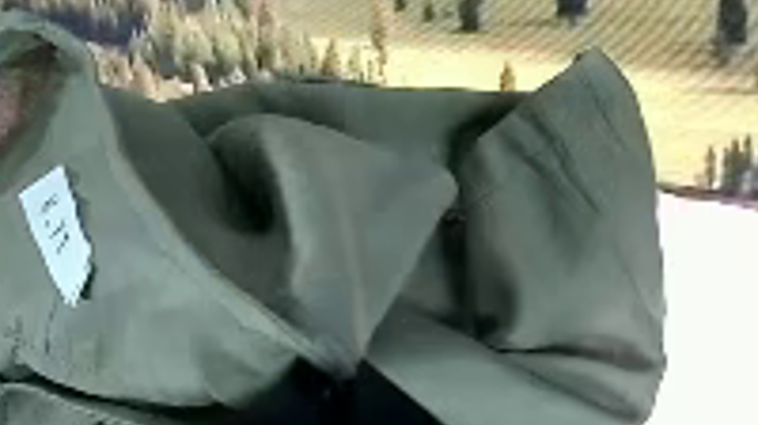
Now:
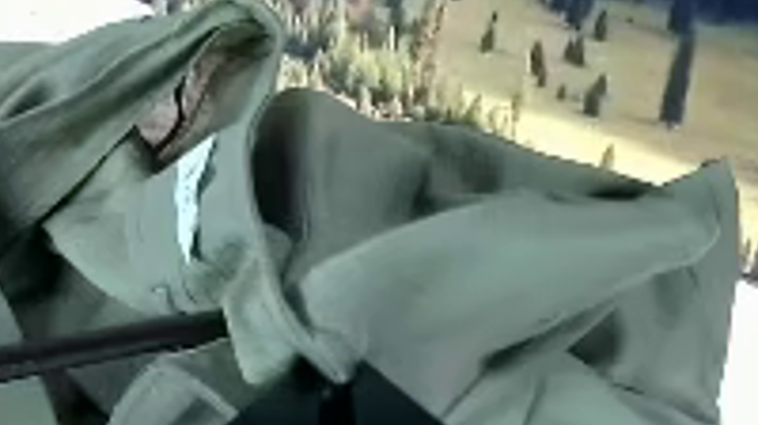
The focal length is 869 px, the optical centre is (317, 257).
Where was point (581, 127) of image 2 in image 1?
[463, 48]
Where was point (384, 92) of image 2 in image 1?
[221, 65]
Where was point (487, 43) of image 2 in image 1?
out of view
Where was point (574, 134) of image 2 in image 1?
[456, 60]
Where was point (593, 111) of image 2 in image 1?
[472, 26]
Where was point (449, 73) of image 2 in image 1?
[289, 22]
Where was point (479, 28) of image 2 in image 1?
out of view
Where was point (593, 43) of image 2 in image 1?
out of view
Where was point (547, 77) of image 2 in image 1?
out of view
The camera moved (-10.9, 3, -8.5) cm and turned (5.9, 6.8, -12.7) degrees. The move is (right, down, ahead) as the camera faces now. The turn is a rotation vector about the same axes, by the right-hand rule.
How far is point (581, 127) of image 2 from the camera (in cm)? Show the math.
Match in image 1: (463, 48)
Lens distortion: small
Corrected for the turn = (463, 48) rotated by (-5.9, -6.8, 12.7) degrees = (389, 167)
Shift in x = 389 - 581 = -192 px
Pixels from centre = 389 - 317 = 72 px
Depth = (focal length * move right - pixels from centre * move ahead) / shift = (869 * (-10.9) - 72 * (-8.5)) / (-192) = (-9472.1 - (-612)) / (-192) = -8860.1 / (-192) = 46.1 cm
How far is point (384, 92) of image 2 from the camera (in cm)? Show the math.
Match in image 1: (221, 65)
Lens distortion: small
Corrected for the turn = (221, 65) rotated by (-5.9, -6.8, 12.7) degrees = (153, 126)
Shift in x = 153 - 384 = -231 px
Pixels from centre = 153 - 317 = -164 px
Depth = (focal length * move right - pixels from centre * move ahead) / shift = (869 * (-10.9) - (-164) * (-8.5)) / (-231) = (-9472.1 - 1394) / (-231) = -10866.1 / (-231) = 47.0 cm
